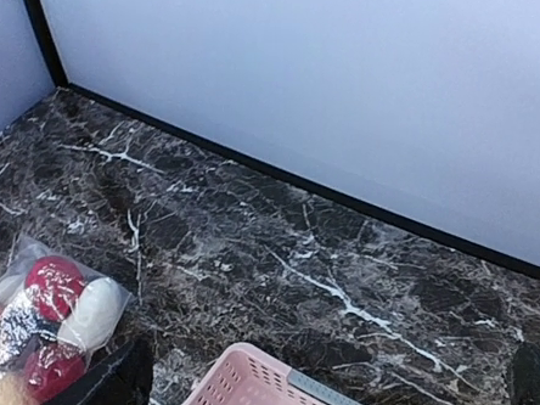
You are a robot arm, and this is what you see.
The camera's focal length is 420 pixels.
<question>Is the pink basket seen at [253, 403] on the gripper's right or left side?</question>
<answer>left</answer>
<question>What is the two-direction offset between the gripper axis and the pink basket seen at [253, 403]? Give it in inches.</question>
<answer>3.3in left; 12.7in down</answer>
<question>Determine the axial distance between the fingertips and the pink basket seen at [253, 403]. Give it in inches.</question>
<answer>7.2in</answer>
